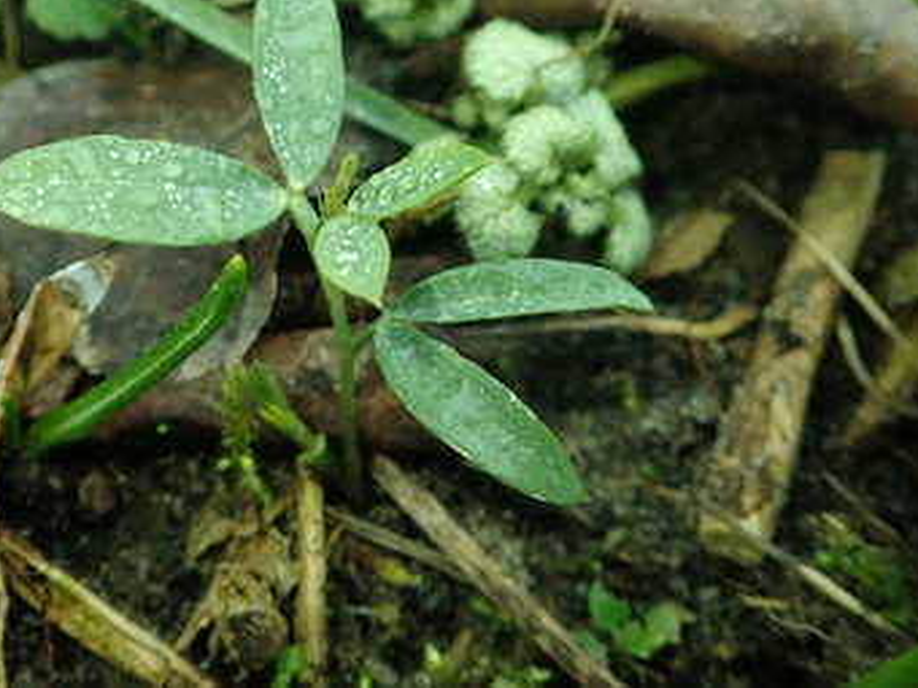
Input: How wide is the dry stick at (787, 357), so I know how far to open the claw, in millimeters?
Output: 8 millimeters
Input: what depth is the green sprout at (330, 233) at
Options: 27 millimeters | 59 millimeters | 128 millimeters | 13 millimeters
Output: 128 millimeters
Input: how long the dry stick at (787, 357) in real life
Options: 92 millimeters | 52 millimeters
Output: 52 millimeters
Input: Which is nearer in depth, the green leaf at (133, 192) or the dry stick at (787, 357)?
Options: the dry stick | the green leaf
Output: the green leaf
